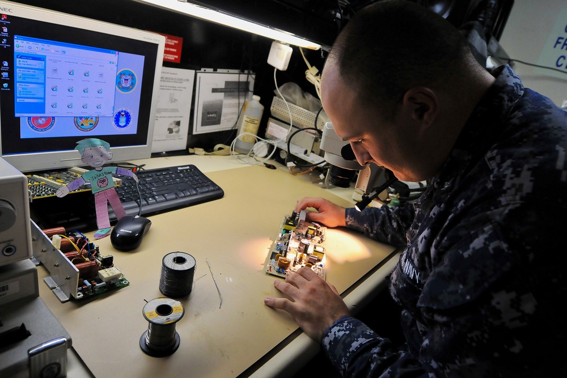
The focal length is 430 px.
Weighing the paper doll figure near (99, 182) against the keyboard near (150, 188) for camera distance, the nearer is the paper doll figure.
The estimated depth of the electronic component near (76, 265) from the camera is 27.9 inches.
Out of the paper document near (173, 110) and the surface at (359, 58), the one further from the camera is the paper document near (173, 110).
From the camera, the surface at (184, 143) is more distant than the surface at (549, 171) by 27.1 inches.
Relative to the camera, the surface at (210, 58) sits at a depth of 50.3 inches.
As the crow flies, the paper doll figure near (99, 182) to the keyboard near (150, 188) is 7.8 inches.
